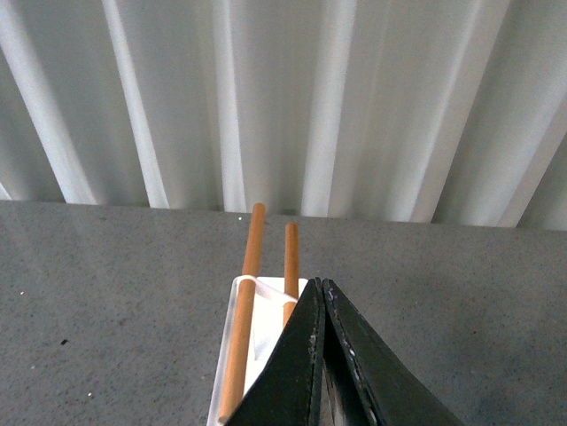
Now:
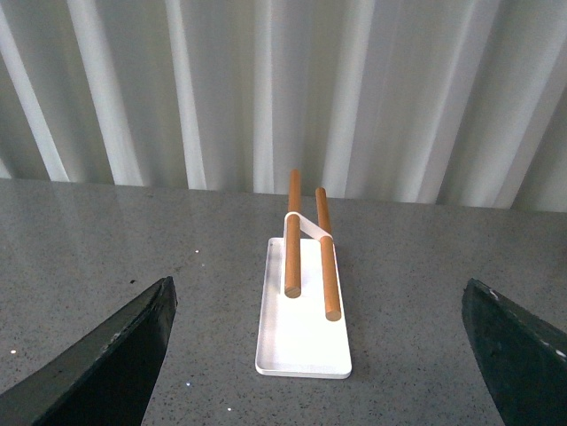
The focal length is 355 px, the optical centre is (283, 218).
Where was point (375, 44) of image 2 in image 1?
[360, 42]
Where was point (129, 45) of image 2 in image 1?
[62, 42]
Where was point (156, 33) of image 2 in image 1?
[93, 27]
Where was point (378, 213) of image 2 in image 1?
[366, 236]
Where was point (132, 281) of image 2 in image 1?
[63, 342]
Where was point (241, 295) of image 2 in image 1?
[193, 361]
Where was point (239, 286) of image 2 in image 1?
[193, 346]
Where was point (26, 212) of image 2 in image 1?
out of view
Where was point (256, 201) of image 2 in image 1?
[225, 223]
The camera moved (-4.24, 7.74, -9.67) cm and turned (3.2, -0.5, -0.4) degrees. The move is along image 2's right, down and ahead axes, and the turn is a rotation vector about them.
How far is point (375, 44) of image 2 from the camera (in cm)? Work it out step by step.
Same point in image 1: (360, 42)
Lens distortion: small
With the camera's turn undone = (360, 42) rotated by (-3.2, 0.5, 0.4) degrees = (362, 66)
Shift in y = 66 - 44 = 22 px
Pixels from centre = 66 - 218 = -152 px
Depth = (focal length * move down - pixels from centre * move ahead) / shift = (355 * 7.74 - (-152) * (-9.67)) / 22 = (2747.7 - 1469.84) / 22 = 1277.86 / 22 = 58.1 cm
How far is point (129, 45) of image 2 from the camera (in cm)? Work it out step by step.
Same point in image 1: (62, 42)
Lens distortion: small
With the camera's turn undone = (62, 42) rotated by (-3.2, 0.5, 0.4) degrees = (73, 65)
Shift in x = 73 - 129 = -56 px
Pixels from centre = 73 - 283 = -210 px
Depth = (focal length * move right - pixels from centre * move ahead) / shift = (355 * (-4.24) - (-210) * (-9.67)) / (-56) = (-1505.2 - 2030.7) / (-56) = -3535.9 / (-56) = 63.1 cm
